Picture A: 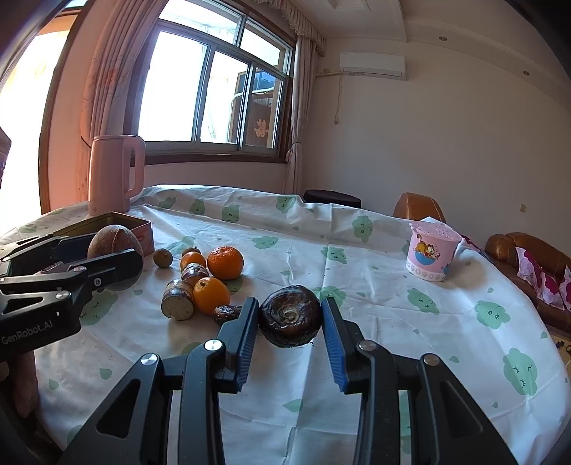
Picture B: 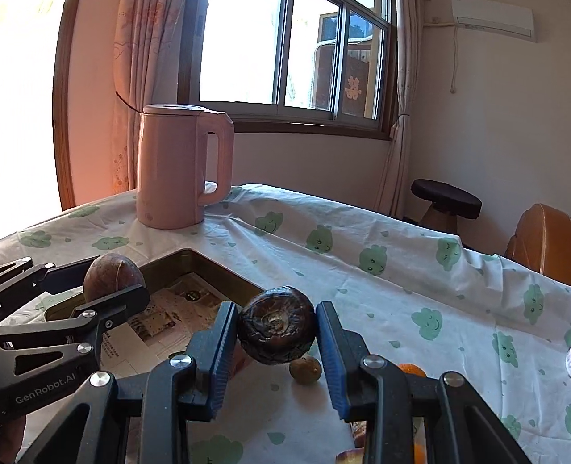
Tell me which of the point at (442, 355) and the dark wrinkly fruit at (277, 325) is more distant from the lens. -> point at (442, 355)
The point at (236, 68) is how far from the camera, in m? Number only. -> 1.219
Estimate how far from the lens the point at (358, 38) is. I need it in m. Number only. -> 1.681
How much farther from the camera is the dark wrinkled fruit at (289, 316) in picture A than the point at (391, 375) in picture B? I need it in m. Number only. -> 0.042
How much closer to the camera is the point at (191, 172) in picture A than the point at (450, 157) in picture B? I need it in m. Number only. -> 0.639
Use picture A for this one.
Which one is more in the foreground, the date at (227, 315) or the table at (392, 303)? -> date
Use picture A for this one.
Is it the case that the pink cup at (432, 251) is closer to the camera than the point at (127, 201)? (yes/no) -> yes
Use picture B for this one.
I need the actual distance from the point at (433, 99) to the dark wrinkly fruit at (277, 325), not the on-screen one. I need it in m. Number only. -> 2.611
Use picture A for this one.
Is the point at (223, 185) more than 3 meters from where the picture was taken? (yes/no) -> no
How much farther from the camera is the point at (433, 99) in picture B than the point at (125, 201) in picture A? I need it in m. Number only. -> 1.525
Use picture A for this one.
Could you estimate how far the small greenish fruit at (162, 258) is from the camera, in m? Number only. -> 0.256
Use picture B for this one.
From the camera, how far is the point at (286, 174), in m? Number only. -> 1.576
